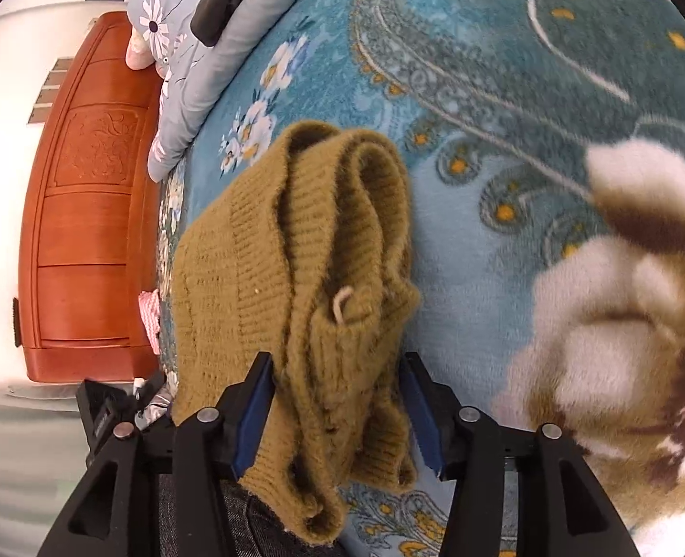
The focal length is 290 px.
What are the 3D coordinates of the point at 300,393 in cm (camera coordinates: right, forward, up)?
(-1.5, 9.9, -4.1)

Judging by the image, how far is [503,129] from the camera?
9.1cm

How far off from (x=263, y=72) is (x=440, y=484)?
0.397 m

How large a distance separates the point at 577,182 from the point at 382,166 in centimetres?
7.8

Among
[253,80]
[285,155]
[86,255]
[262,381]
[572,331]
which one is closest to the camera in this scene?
[572,331]

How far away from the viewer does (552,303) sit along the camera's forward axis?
0.079 meters

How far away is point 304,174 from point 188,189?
53.5 centimetres

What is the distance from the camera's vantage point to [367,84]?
0.483 ft

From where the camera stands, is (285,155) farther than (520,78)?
Yes

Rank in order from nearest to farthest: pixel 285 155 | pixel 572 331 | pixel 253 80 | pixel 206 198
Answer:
pixel 572 331 → pixel 285 155 → pixel 253 80 → pixel 206 198

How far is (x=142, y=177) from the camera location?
86.3 centimetres

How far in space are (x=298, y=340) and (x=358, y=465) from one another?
0.078 m

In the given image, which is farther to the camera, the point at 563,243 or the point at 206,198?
the point at 206,198

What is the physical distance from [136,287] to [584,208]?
3.713ft

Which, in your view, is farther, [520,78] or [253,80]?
[253,80]

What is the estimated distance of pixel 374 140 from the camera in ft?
0.368

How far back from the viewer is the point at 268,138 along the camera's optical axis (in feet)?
0.822

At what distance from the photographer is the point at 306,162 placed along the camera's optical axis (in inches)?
4.52

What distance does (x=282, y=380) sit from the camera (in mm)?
105

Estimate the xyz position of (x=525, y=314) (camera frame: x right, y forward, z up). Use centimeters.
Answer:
(6.3, 8.7, -1.2)

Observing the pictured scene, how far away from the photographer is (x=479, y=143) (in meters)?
0.101

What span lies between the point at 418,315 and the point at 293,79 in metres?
0.227

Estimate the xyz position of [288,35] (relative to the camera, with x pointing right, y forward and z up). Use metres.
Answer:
(-0.055, 0.227, 0.257)
